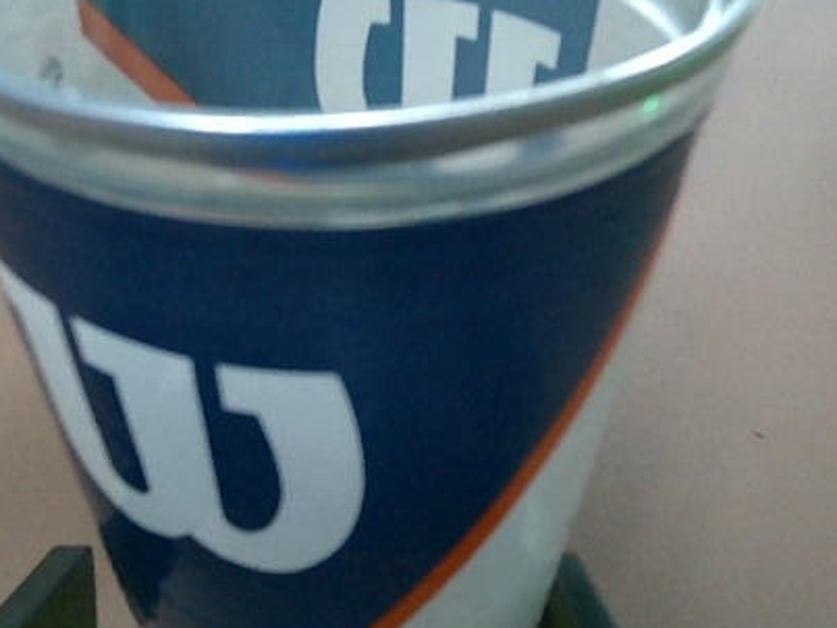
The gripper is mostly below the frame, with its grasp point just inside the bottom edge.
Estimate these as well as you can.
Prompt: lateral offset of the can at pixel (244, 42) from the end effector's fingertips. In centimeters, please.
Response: 1.1 to the left

